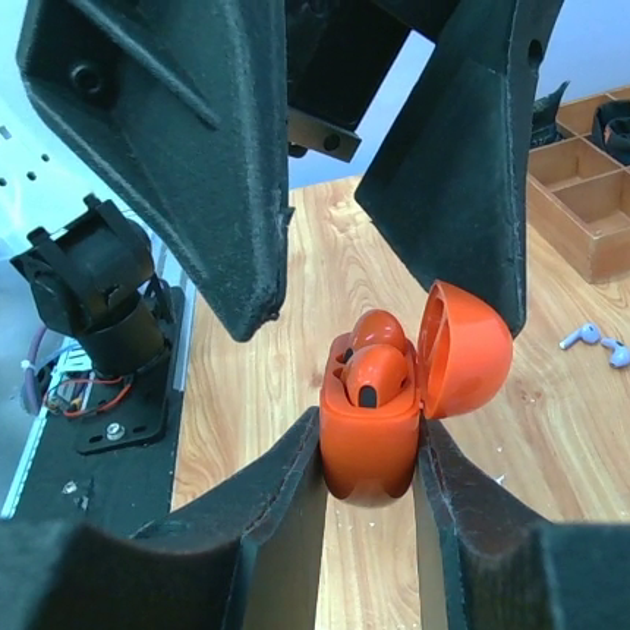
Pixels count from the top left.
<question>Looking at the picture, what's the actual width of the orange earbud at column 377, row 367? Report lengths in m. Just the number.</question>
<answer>0.013</answer>
